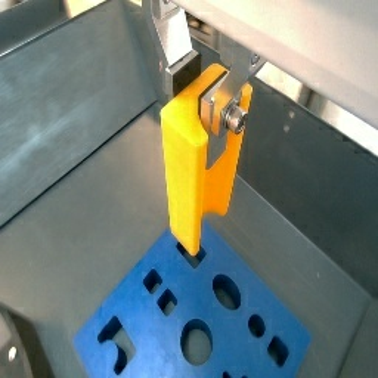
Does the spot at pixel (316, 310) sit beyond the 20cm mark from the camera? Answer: yes
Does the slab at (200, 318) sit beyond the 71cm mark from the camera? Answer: no
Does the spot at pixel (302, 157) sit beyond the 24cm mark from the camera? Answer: yes
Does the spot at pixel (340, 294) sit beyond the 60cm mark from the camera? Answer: no
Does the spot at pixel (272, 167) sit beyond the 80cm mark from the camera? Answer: no
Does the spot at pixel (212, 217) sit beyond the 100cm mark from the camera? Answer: no
